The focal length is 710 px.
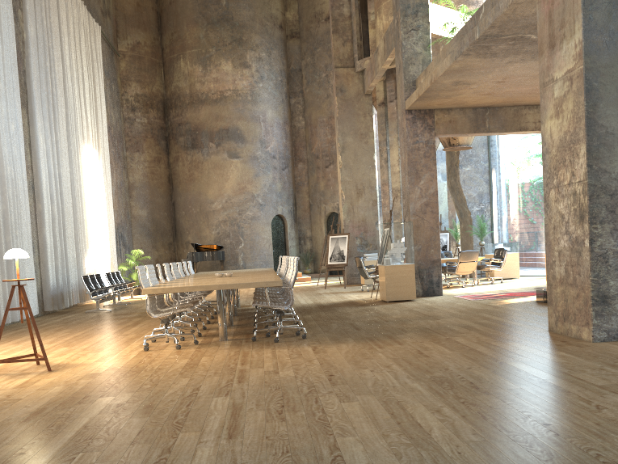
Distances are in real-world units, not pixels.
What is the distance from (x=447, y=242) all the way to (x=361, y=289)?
7240mm

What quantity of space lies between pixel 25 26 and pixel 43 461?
1439 cm

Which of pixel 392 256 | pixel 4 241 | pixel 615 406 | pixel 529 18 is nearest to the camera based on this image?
pixel 615 406

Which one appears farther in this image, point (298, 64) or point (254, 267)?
point (298, 64)

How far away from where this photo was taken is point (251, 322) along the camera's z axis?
1140cm

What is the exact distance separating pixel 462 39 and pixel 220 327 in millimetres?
6000

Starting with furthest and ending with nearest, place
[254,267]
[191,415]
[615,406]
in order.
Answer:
[254,267] → [191,415] → [615,406]

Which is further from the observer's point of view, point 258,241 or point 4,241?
point 258,241

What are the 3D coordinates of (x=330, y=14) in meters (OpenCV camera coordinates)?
(0.67, -6.45, 21.87)

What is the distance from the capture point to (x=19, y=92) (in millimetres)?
15297

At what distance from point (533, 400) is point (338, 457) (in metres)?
1.68

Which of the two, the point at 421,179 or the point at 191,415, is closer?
the point at 191,415

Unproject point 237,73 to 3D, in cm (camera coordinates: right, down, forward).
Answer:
(-270, -600, 2805)

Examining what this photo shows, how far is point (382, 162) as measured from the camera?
22.8 m

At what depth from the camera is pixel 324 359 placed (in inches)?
276

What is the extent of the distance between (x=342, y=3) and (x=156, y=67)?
10.1 metres

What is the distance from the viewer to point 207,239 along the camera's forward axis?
27970mm

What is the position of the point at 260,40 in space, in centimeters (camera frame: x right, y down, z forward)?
(-186, -740, 2853)

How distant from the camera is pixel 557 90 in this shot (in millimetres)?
7691

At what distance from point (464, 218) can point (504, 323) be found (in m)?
13.3

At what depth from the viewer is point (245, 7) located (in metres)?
28.3

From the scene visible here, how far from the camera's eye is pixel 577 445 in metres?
3.53

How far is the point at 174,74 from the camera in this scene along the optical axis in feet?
94.3
